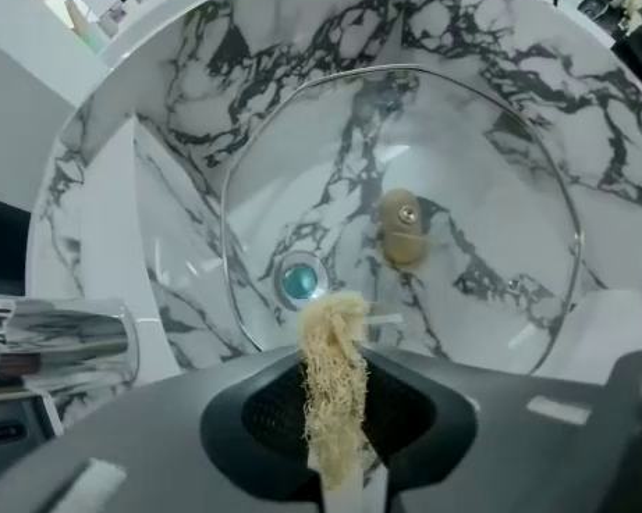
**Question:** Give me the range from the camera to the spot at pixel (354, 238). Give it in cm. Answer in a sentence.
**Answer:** It's about 20.6 cm away.

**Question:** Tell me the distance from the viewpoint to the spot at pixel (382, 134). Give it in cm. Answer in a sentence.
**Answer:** It's about 21.7 cm away.

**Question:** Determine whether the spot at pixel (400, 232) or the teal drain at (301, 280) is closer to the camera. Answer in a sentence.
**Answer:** The closer one is the spot at pixel (400, 232).

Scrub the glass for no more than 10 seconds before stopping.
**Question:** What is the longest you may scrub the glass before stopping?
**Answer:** You may scrub it for at most 10 seconds.

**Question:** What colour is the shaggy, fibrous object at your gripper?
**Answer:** It is a pale cream or beige colour.

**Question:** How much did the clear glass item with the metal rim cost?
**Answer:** I can't tell what it cost from the photo.

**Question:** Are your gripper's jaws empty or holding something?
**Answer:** They are holding something shaggy and fibrous.

